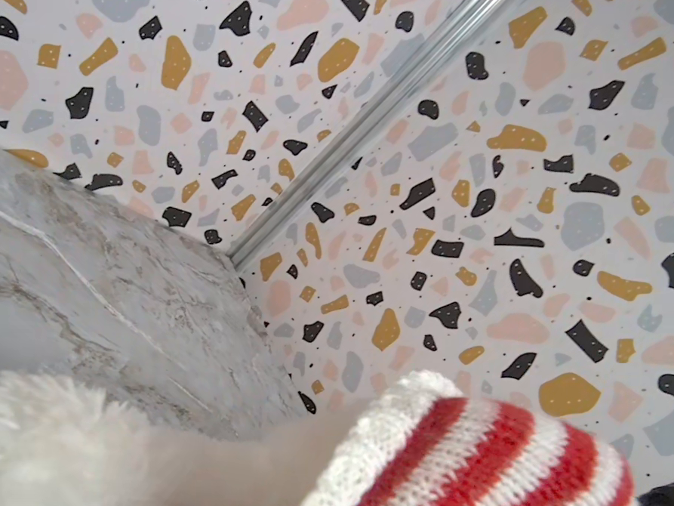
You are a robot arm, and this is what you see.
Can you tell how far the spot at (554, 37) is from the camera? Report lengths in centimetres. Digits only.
87.7

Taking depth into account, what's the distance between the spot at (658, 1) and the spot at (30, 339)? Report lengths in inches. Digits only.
34.4

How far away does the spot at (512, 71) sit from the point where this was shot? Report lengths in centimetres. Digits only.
88.6

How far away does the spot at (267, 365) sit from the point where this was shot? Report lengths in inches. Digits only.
29.7

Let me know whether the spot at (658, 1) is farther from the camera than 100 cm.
No

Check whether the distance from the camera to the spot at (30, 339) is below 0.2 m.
No

